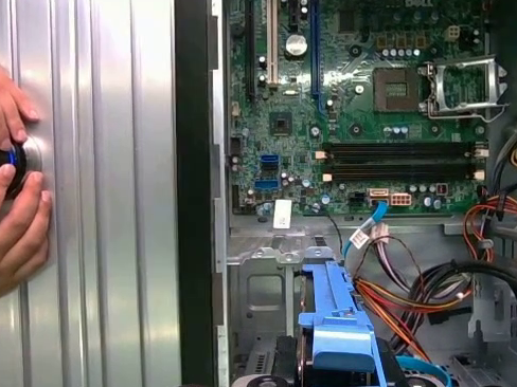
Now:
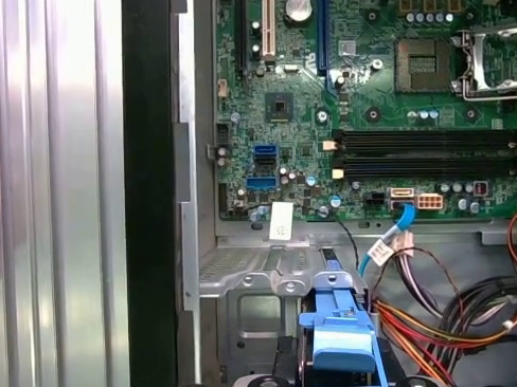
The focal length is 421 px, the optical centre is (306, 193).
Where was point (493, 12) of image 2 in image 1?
[452, 47]
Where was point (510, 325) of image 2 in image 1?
[461, 296]
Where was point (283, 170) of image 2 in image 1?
[284, 175]
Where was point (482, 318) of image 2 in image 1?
[443, 293]
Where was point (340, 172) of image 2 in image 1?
[329, 176]
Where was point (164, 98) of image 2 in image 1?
[204, 128]
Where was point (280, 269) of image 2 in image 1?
[281, 250]
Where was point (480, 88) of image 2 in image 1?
[441, 109]
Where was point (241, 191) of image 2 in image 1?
[250, 191]
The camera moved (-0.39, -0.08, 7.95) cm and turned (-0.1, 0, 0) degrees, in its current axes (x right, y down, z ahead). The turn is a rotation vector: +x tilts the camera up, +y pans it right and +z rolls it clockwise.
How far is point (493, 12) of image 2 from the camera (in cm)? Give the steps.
In image 1: (452, 47)
Lens distortion: small
Corrected for the turn = (452, 47) rotated by (0.1, 0, 0) degrees = (452, 46)
Parallax in x = 452 - 493 = -41 px
Pixels from centre = 452 - 306 = 146 px
Depth = (focal length * move right - pixels from centre * move ahead) / parallax = (421 * (-0.39) - 146 * 7.95) / (-41) = (-164.19 - 1160.7) / (-41) = -1324.89 / (-41) = 32.3 cm
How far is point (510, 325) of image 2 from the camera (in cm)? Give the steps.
In image 1: (461, 296)
Lens distortion: small
Corrected for the turn = (461, 296) rotated by (0.1, 0, 0) degrees = (461, 295)
Parallax in x = 461 - 510 = -49 px
Pixels from centre = 461 - 306 = 155 px
Depth = (focal length * move right - pixels from centre * move ahead) / parallax = (421 * (-0.39) - 155 * 7.95) / (-49) = (-164.19 - 1232.25) / (-49) = -1396.44 / (-49) = 28.5 cm
